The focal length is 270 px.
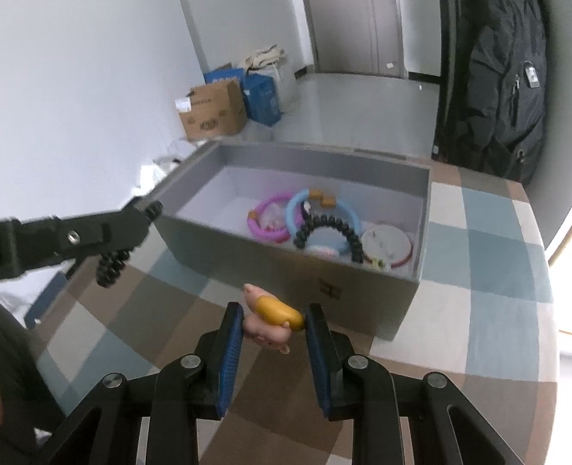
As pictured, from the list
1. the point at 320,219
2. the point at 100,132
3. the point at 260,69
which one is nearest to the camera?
the point at 320,219

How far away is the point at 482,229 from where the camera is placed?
0.187m

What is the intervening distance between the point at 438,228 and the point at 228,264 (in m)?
0.170

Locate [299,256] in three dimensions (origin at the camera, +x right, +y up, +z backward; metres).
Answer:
(0.006, -0.011, -0.124)

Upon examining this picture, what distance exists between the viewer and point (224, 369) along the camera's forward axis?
0.074 metres

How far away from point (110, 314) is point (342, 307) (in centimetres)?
18.9

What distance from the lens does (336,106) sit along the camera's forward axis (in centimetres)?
151.8

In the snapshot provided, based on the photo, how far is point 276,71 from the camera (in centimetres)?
127.0

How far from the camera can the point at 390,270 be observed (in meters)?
0.175

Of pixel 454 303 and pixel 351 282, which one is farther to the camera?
pixel 454 303

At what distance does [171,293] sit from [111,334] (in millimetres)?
65

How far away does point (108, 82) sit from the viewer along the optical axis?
73.2 cm

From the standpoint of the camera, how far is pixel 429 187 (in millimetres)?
140

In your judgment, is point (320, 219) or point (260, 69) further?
point (260, 69)

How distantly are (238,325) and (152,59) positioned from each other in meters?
1.233

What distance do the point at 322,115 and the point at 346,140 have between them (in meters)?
0.355

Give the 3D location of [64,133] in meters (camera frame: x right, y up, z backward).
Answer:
(-0.780, 0.364, -0.647)

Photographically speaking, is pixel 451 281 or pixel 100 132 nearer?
pixel 451 281

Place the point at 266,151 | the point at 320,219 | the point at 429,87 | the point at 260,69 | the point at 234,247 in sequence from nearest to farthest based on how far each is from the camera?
1. the point at 234,247
2. the point at 320,219
3. the point at 266,151
4. the point at 260,69
5. the point at 429,87

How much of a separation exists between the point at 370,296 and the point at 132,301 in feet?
0.607

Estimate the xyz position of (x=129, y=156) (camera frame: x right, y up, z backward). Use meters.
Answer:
(-0.649, 0.325, -0.936)

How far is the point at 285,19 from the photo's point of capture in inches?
66.00

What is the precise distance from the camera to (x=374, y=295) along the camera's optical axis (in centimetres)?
11.9
